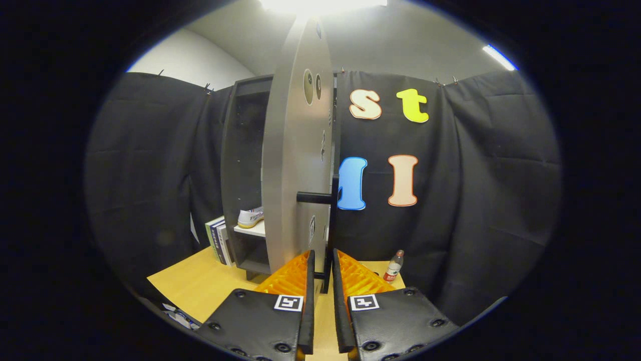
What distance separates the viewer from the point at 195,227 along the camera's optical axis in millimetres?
974

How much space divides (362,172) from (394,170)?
166mm

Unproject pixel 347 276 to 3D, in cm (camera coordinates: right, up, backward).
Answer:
(1.7, -7.3, -10.1)

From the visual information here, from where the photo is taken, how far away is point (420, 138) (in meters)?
0.726

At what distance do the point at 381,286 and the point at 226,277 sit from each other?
0.747m

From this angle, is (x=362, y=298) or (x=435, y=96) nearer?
(x=362, y=298)

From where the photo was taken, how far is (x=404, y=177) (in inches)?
30.09

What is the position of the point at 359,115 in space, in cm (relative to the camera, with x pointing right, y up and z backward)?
(18.4, 42.4, -75.7)

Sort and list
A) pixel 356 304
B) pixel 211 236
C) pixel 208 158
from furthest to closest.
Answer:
pixel 208 158 → pixel 211 236 → pixel 356 304

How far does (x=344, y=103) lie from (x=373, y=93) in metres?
0.181

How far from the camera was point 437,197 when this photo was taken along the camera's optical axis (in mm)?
726

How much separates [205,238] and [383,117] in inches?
60.16

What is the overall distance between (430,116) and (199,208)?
1663mm

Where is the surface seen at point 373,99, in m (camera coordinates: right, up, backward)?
(0.264, 0.541, -0.734)

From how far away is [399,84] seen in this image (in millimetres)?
699

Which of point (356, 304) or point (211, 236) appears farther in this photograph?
point (211, 236)

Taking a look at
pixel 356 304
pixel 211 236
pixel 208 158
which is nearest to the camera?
pixel 356 304

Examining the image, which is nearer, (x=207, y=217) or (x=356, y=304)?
(x=356, y=304)

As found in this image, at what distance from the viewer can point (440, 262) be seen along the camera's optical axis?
0.727 metres

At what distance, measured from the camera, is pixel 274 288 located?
0.085 meters

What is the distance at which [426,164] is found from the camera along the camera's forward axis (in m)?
0.738

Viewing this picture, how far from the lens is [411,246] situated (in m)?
0.780

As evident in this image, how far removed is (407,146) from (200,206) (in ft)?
4.630
